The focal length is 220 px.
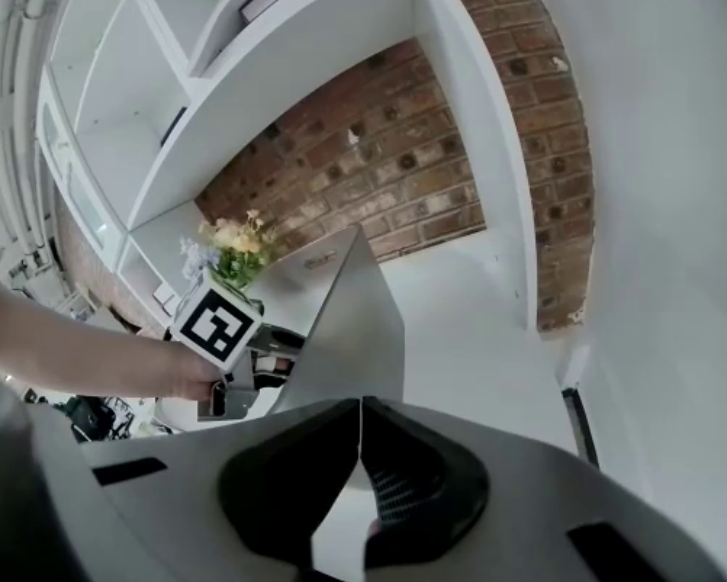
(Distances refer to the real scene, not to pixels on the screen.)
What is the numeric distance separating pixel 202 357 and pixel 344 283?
16.6 centimetres

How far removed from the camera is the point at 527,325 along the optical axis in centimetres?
30.3

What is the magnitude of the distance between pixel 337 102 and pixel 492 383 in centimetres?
62.2

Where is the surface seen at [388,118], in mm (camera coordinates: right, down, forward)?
(55, -379, 408)

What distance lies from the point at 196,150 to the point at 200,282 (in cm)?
31.0

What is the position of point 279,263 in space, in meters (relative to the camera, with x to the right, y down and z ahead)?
(-0.183, -0.060, 0.458)

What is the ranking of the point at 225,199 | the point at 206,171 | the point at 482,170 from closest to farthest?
1. the point at 482,170
2. the point at 206,171
3. the point at 225,199

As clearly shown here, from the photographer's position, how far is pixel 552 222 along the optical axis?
455mm

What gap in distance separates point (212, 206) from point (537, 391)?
0.943m

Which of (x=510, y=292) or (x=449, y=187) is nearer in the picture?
(x=510, y=292)

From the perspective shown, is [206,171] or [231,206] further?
[231,206]

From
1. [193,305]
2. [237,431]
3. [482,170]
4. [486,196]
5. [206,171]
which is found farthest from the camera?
[206,171]

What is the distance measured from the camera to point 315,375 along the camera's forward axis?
0.498 feet

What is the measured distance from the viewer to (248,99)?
253mm

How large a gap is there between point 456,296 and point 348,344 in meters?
0.324

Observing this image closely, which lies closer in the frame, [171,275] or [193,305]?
[193,305]

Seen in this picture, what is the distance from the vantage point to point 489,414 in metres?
0.250

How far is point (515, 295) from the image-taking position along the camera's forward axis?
345mm

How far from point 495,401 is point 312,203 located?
597 millimetres

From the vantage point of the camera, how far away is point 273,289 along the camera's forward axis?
17.97 inches

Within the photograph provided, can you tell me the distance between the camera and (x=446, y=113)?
0.378 meters

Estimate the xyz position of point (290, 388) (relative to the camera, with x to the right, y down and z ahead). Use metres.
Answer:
(-0.048, 0.064, 0.133)

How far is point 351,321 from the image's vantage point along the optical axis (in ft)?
0.729
